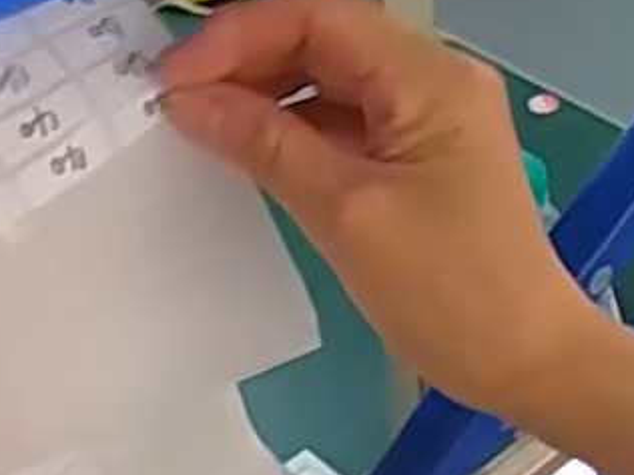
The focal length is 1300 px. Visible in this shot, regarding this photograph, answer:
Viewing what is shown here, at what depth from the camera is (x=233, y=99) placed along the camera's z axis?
318 millimetres

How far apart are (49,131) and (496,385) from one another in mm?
123

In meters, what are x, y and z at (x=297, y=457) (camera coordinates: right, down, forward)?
(-0.010, 0.128, 0.756)

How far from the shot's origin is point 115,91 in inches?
12.61

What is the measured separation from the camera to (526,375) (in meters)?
0.307

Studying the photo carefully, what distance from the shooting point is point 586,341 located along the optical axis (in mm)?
307

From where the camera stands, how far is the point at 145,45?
32.4 centimetres

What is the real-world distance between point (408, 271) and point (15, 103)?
0.329 feet

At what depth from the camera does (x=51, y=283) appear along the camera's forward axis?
1.092 feet

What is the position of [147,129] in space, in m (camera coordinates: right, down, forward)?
(-0.041, -0.027, 0.326)

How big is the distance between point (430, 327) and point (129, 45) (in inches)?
3.98

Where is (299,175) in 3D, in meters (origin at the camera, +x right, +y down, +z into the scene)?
(-0.004, -0.015, 0.312)

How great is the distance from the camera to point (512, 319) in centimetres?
30.4

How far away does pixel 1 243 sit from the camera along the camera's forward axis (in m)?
0.317

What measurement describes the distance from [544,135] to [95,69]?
2.255ft

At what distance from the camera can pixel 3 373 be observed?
0.338 meters
